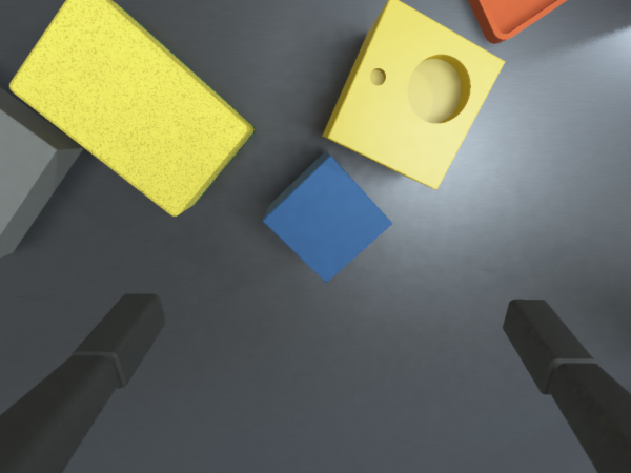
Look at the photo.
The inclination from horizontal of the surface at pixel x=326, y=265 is 0°.
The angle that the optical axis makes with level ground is 75°.
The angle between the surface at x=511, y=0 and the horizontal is 0°.
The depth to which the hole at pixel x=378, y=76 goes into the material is 0.2 inches.
